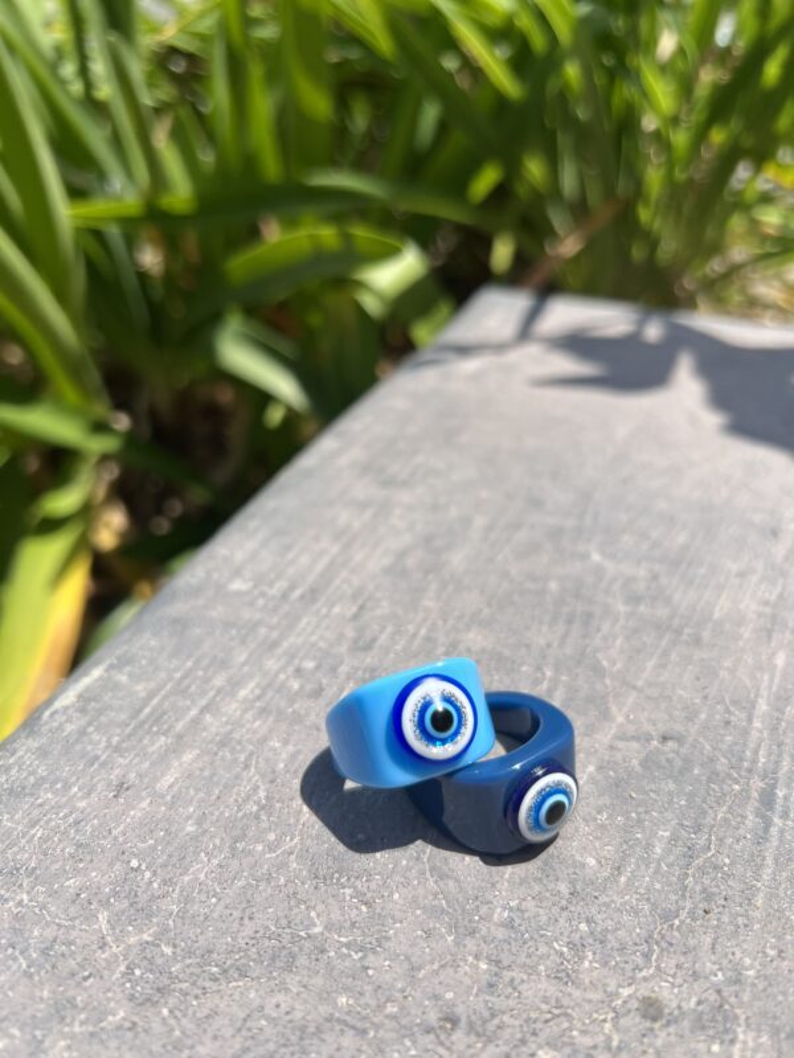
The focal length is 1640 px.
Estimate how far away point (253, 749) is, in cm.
27.2
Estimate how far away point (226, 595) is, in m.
0.311
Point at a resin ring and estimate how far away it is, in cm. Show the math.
Position in the image: (510, 782)
Edges: (457, 840), (567, 717)
Apparent span = √((567 - 457)² + (840 - 717)²) = 165 px
Real span ≈ 2.5 cm
Depth = focal length · real span / apparent span = 1640 · 2.5 / 165 = 24.8 cm
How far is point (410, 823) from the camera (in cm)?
25.9
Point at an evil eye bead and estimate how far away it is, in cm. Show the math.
Position in the image: (437, 718)
Edges: (426, 677), (447, 759)
Apparent span = √((447 - 426)² + (759 - 677)²) = 85 px
Real span ≈ 1.3 cm
Depth = focal length · real span / apparent span = 1640 · 1.3 / 85 = 25.1 cm
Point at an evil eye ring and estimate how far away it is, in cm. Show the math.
Position in the image: (412, 725)
Edges: (331, 751), (485, 701)
Apparent span = √((485 - 331)² + (751 - 701)²) = 162 px
Real span ≈ 2.4 cm
Depth = focal length · real span / apparent span = 1640 · 2.4 / 162 = 24.3 cm
